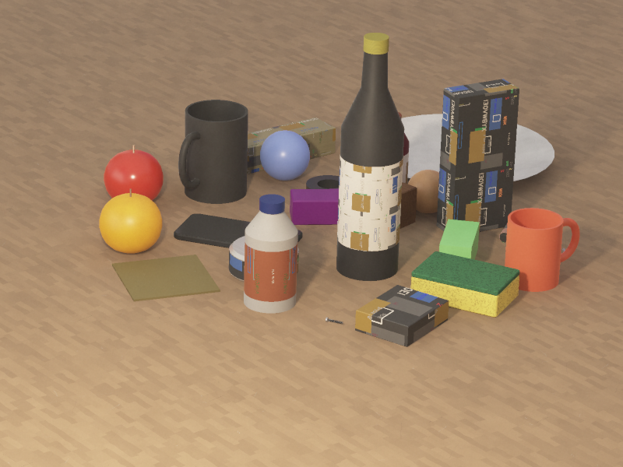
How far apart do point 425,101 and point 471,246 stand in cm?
59.9

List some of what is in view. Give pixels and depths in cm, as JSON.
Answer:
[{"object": "tile", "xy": [165, 278], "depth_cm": 297.7}, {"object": "mug", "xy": [538, 247], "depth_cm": 295.4}]

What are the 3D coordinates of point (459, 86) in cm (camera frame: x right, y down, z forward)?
(18.5, -18.4, 308.0)

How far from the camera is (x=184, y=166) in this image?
10.342 ft

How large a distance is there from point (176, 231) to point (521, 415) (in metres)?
0.606

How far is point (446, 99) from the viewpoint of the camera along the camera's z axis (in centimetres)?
307.3

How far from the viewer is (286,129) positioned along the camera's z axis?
3.344 meters

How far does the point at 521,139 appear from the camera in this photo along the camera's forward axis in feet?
11.150

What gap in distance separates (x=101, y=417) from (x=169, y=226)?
0.520 metres

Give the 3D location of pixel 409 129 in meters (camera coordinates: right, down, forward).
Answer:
(0.136, -0.145, 3.423)

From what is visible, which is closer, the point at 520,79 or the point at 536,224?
the point at 536,224

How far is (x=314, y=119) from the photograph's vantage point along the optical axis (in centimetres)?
338.2

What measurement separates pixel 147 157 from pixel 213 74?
0.510m

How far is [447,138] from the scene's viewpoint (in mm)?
3088

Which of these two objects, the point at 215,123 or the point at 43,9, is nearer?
the point at 215,123

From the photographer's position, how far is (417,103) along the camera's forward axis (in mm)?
3560

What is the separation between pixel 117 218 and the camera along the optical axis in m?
3.008

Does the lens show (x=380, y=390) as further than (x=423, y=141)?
No
